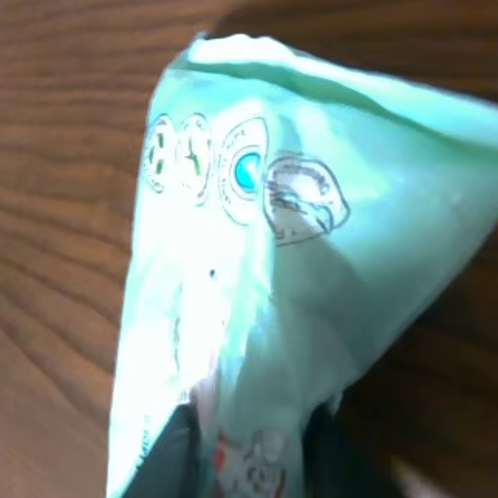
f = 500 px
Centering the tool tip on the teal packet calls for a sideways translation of 14 millimeters to the right.
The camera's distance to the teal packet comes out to 70 millimeters.
